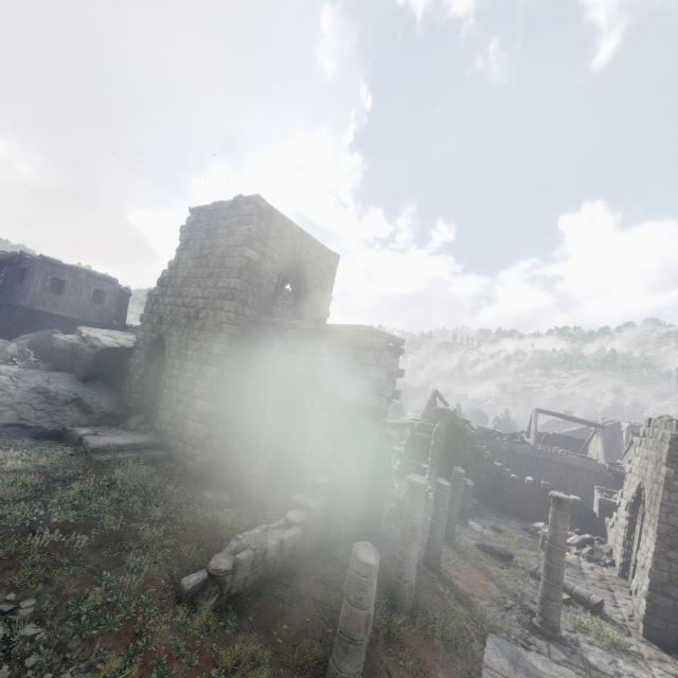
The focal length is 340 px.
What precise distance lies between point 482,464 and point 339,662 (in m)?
19.6

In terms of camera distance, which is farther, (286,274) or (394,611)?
(286,274)

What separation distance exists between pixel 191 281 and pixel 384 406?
955 centimetres

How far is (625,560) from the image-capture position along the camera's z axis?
14.6 meters

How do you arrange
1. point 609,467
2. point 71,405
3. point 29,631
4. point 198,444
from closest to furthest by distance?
point 29,631 → point 198,444 → point 71,405 → point 609,467

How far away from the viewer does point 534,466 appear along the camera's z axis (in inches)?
1033

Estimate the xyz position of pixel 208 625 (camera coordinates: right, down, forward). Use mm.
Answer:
(-2329, 5102, 6035)

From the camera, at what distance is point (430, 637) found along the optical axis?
8.30m

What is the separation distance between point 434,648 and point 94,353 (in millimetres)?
15441

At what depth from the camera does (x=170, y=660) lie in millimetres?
5402

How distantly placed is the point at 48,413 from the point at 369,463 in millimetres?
11908

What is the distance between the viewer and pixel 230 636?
20.3ft

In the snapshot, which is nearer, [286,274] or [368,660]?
[368,660]

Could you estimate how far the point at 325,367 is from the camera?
11039mm

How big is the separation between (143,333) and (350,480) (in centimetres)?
1102

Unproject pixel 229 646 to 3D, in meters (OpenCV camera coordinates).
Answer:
(-1.94, 5.44, 5.99)

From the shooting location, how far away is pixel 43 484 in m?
8.39

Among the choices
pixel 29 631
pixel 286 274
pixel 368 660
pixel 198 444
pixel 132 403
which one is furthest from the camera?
pixel 286 274

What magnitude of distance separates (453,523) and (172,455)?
11.9 metres

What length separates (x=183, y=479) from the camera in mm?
11578

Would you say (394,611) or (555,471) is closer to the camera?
(394,611)

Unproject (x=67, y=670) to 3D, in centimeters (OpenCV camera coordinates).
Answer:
(-389, 474, 486)

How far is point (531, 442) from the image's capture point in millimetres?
27516
